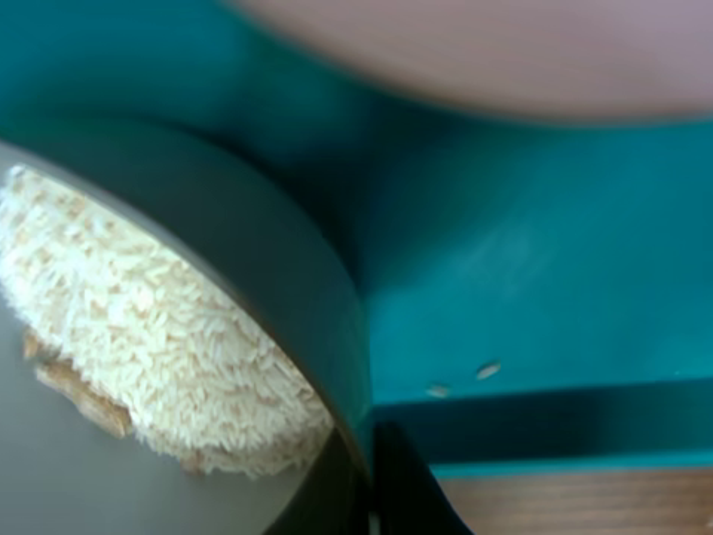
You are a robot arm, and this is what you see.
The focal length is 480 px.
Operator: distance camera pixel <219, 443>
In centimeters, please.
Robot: 12.9cm
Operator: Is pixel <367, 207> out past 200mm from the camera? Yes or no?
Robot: No
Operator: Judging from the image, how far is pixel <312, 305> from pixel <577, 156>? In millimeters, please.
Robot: 62mm
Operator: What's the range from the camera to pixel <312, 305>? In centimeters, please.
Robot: 8.6cm
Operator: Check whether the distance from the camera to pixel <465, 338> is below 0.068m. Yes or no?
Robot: No
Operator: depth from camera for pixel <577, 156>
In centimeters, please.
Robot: 9.7cm
